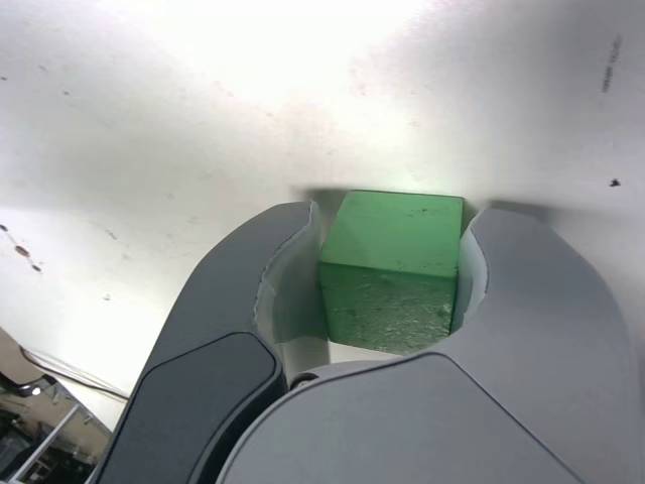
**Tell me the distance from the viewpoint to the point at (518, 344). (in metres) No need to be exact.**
0.06 metres

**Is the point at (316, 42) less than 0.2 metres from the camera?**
yes

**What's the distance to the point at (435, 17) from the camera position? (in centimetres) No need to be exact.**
10 centimetres

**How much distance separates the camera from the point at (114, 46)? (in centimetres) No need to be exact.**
14 centimetres

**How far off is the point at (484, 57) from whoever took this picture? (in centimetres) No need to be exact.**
10 centimetres

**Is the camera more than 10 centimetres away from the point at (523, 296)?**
no

